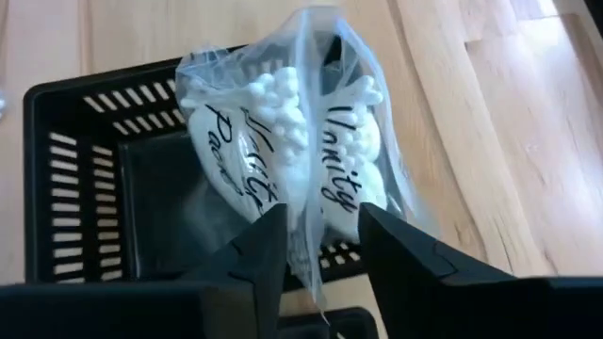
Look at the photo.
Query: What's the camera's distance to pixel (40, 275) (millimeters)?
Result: About 122 millimeters from the camera.
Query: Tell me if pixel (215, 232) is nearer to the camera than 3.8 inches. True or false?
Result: false
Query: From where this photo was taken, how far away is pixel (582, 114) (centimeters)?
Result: Somewhere near 19.8 centimeters.
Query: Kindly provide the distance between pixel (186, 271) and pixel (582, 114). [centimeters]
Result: About 26.7 centimeters.
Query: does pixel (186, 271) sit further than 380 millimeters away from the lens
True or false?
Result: false
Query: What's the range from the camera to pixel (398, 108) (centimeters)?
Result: Roughly 19.9 centimeters from the viewpoint.
